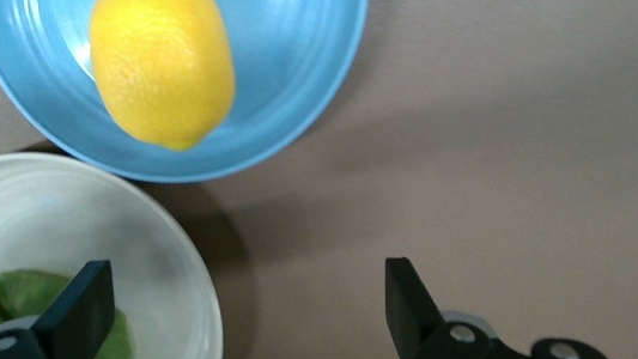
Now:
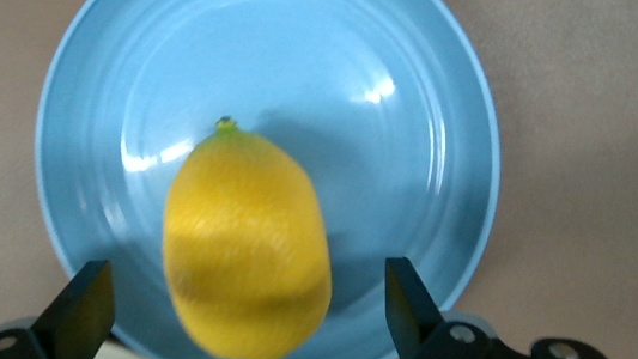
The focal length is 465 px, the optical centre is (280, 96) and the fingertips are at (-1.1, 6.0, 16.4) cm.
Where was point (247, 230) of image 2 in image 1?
[158, 27]
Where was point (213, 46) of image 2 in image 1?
out of view
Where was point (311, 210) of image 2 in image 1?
[215, 19]
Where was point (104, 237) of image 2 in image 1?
[40, 70]
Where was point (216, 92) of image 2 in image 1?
out of view
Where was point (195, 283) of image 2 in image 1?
[118, 76]
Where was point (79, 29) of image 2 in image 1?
out of view
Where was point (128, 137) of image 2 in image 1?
out of view
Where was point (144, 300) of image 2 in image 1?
[81, 123]
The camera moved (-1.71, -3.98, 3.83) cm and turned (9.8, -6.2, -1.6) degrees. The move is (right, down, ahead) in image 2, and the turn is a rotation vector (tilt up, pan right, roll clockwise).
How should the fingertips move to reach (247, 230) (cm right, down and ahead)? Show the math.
In image 1: (158, 27)
Lens distortion: small
Corrected for the turn = (158, 27) rotated by (-9.8, 6.2, 1.6) degrees = (212, 105)
Shift in y = 105 − 230 = -125 px
Pixels from centre = 105 − 96 = 9 px
Depth = (focal length × move down − pixels from centre × move ahead) ÷ shift = (465 × (-3.98) − 9 × 3.83) ÷ (-125) = (-1850.7 − 34.47) ÷ (-125) = -1885.17 ÷ (-125) = 15.1 cm
Right of the camera = (x − centre x) × depth ÷ focal length = (247 − 280) × 15.1 ÷ 465 = -1.1 cm
Down from the camera = (y − centre y) × depth ÷ focal length = (230 − 96) × 15.1 ÷ 465 = 4.4 cm
Offset = (right, down, depth) − fingertips = (-1.1, 4.4, 15.1) − (-1.1, 6.0, 16.4) = (0.0, -1.6, -1.3) cm
Is that point where the fingertips would close? maybe
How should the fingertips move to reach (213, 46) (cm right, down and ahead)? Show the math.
In image 1: out of view, so can't triangulate
Depth by eye ≈ 21.5 cm
Right of the camera = (x − centre x) × depth ÷ focal length = (213 − 280) × 21.5 ÷ 465 = -3.1 cm
Down from the camera = (y − centre y) × depth ÷ focal length = (46 − 96) × 21.5 ÷ 465 = -2.3 cm
Offset = (right, down, depth) − fingertips = (-3.1, -2.3, 21.5) − (-1.1, 6.0, 16.4) = (-2.0, -8.3, 5.1) cm
Is that point where the fingertips would close? no
